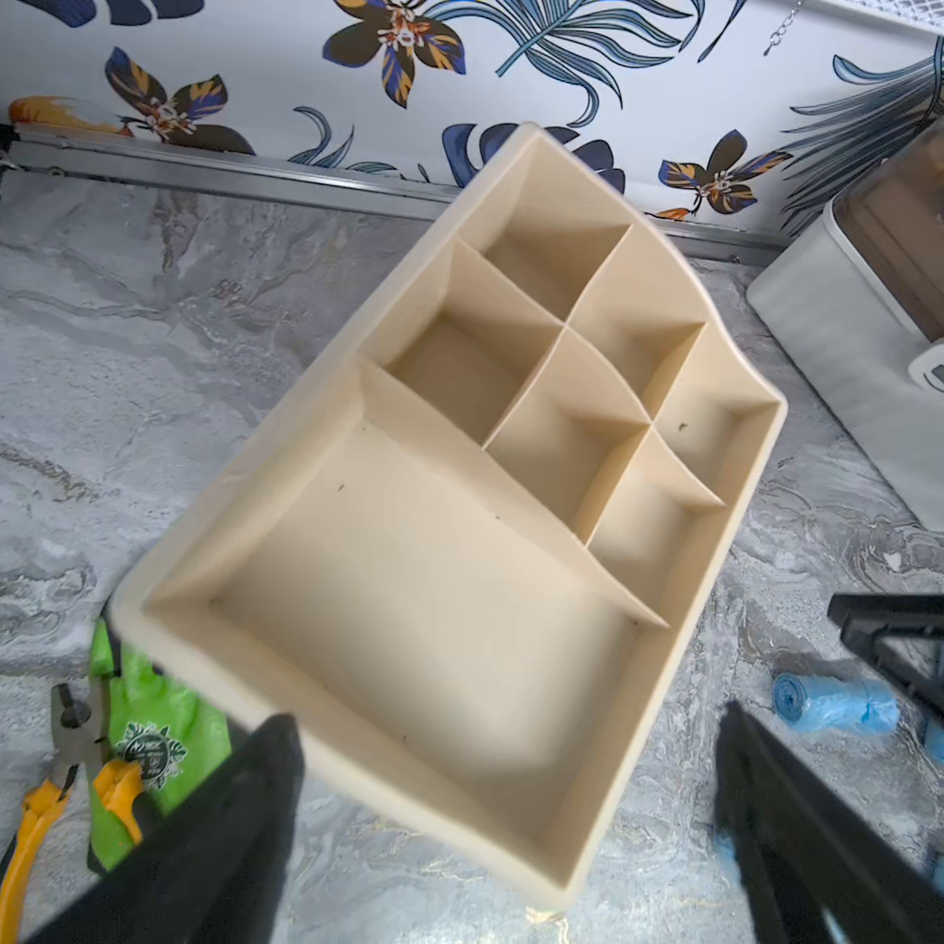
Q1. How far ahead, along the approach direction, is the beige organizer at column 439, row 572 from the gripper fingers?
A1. 9.6 centimetres

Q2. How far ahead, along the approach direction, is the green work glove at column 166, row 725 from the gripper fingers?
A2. 17.0 centimetres

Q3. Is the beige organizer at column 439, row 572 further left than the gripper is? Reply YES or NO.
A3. YES

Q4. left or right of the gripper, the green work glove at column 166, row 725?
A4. left

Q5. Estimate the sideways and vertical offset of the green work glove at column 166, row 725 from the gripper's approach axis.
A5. left: 22.8 centimetres / down: 22.2 centimetres

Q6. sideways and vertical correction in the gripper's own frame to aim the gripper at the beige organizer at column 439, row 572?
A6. left: 2.8 centimetres / down: 4.2 centimetres

